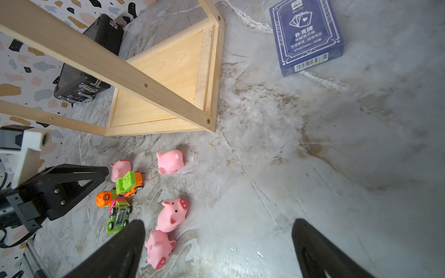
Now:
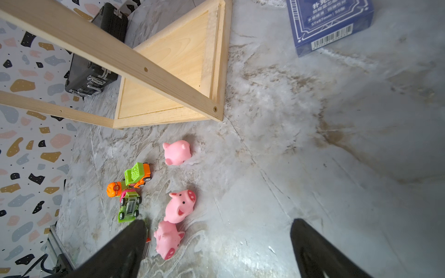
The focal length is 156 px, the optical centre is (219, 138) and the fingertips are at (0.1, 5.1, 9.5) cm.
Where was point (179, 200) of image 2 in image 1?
[172, 209]
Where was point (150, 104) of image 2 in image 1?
[145, 114]
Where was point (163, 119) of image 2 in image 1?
[157, 129]
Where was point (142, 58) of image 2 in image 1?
[143, 75]
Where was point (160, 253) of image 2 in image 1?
[151, 263]
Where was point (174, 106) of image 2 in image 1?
[168, 117]
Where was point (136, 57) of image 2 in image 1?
[136, 73]
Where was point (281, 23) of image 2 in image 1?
[268, 46]
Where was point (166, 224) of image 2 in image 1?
[158, 233]
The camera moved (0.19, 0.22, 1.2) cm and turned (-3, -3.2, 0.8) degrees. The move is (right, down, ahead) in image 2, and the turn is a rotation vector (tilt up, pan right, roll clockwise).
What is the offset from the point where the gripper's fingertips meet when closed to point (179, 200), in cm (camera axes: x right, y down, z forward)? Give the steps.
Same point in image 1: (172, 209)
Lens distortion: small
With the camera's turn undone = (172, 209) rotated by (3, 3.2, -0.8) degrees = (183, 199)
Disparity in x = 183 − 179 = 4 px, too small to triangulate
Depth by eye ≈ 20.4 cm
Right of the camera ≈ -5.2 cm
Down from the camera ≈ 7.6 cm
Offset = (right, down, depth) − fingertips = (-5.2, 7.6, 20.4) − (0.1, 5.1, 9.5) = (-5.3, 2.5, 10.9) cm
If I closed now, would that point be between the fingertips? no
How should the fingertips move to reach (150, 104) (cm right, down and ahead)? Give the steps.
Same point in image 1: (145, 114)
Lens distortion: small
With the camera's turn undone = (145, 114) rotated by (3, 3.2, -0.8) degrees = (154, 107)
Disparity in x = 154 − 150 = 4 px, too small to triangulate
Depth by eye ≈ 29.0 cm
Right of the camera ≈ -12.7 cm
Down from the camera ≈ -5.8 cm
Offset = (right, down, depth) − fingertips = (-12.7, -5.8, 29.0) − (0.1, 5.1, 9.5) = (-12.8, -10.9, 19.5) cm
If I closed now, would that point be between the fingertips? no
